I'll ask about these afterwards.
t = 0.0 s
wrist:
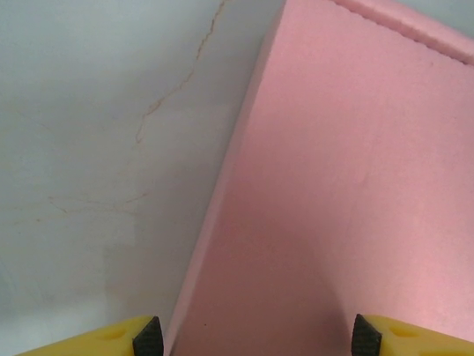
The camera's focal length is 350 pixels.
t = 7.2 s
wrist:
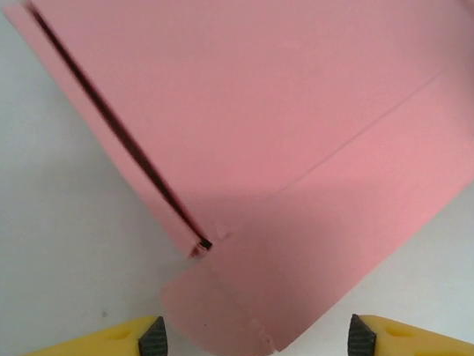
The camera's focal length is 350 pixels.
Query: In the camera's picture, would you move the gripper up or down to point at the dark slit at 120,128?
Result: Up
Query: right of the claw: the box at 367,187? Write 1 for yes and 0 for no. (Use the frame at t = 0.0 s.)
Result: 1
